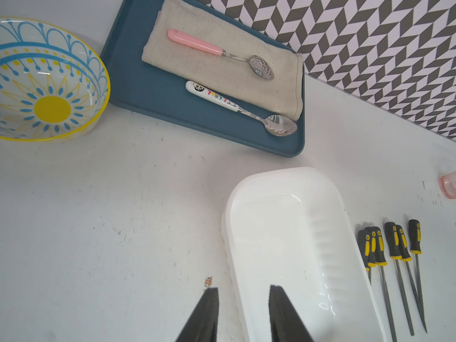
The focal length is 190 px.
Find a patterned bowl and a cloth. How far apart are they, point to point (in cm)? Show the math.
Patterned bowl: at (27, 82), depth ≈ 22.6 cm
Cloth: at (228, 76), depth ≈ 32.5 cm
Offset across the image ≈ 24.5 cm
Depth offset = 32.5 - 22.6 = 9.9 cm
Total distance = √(offset across the image² + depth offset²) = √(24.5² + 9.9²) = 26.4 cm
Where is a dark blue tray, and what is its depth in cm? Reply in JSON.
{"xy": [141, 83], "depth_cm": 28.3}
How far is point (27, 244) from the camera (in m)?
0.197
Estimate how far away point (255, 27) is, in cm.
36.1
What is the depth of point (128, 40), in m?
0.295
